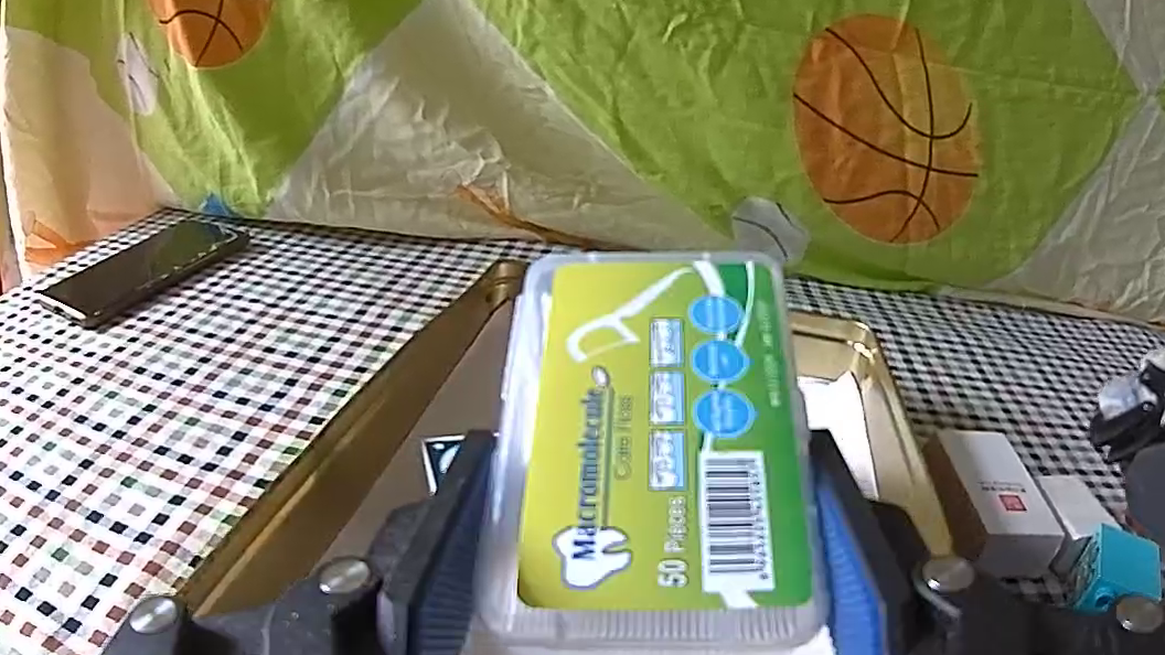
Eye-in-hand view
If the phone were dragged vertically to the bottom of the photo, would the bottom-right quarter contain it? no
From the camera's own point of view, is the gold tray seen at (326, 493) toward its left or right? left
